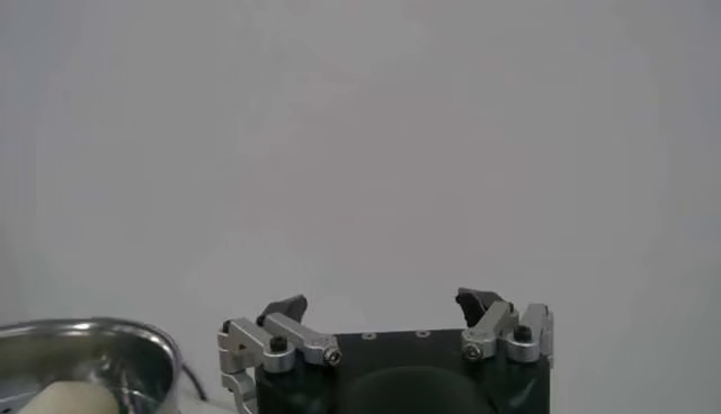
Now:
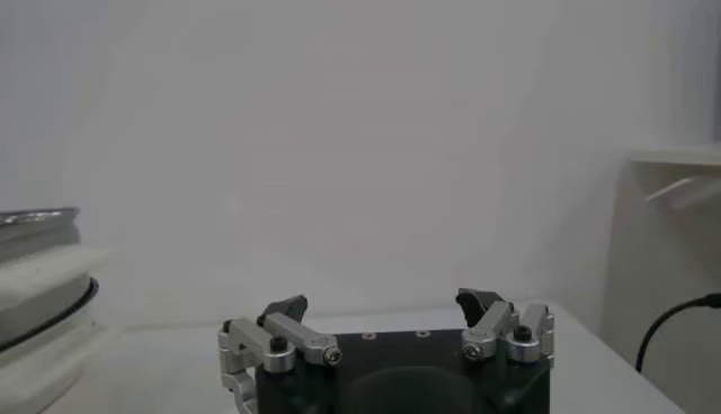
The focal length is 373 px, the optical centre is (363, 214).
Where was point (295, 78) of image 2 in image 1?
[434, 190]
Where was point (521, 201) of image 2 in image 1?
out of view
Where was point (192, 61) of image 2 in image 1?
[319, 156]
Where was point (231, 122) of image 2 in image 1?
[352, 227]
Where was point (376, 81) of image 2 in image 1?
[542, 208]
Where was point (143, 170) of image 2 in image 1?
[256, 260]
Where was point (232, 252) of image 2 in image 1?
hidden
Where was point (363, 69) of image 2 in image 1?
[525, 191]
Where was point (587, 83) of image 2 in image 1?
out of view
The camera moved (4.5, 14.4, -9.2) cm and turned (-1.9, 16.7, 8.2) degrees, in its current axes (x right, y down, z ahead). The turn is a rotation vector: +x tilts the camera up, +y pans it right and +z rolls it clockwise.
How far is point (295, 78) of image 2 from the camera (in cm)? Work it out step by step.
Same point in image 1: (434, 190)
Lens distortion: small
With the camera's turn undone = (434, 190) rotated by (1.9, -16.7, -8.2) degrees = (320, 176)
Parallax in y = 176 - 78 = 98 px
Pixels from centre = 176 - 214 = -38 px
Depth = (focal length * move down - pixels from centre * move ahead) / parallax = (373 * 14.4 - (-38) * (-9.2)) / 98 = (5371.2 - 349.6) / 98 = 5021.6 / 98 = 51.2 cm
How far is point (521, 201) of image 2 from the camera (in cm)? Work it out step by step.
Same point in image 1: out of view, so can't triangulate
Estimated depth ~ 53.2 cm
